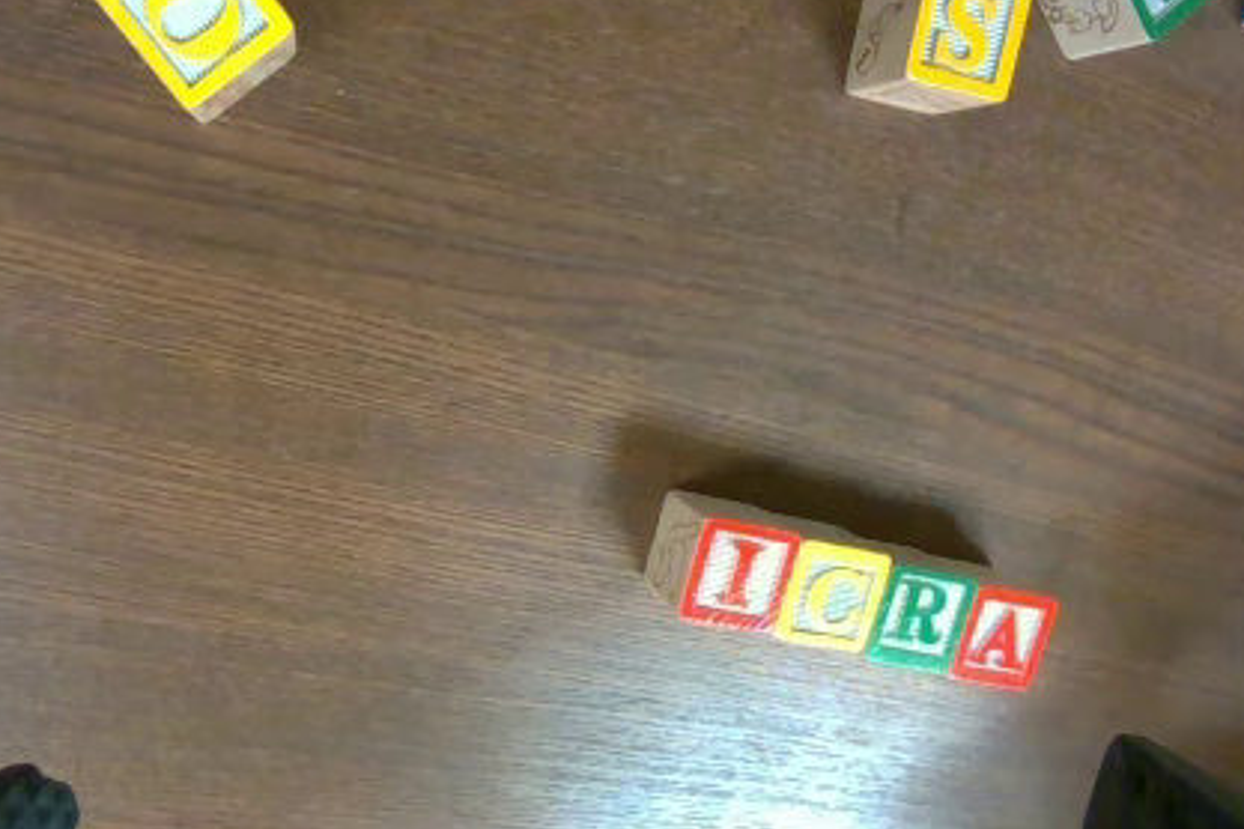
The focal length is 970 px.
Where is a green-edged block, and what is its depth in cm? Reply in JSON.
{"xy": [929, 594], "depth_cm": 28.2}
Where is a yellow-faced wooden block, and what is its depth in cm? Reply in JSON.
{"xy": [836, 580], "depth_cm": 27.3}
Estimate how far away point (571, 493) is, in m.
0.282
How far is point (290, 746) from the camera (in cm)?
28.1
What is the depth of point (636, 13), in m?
0.257
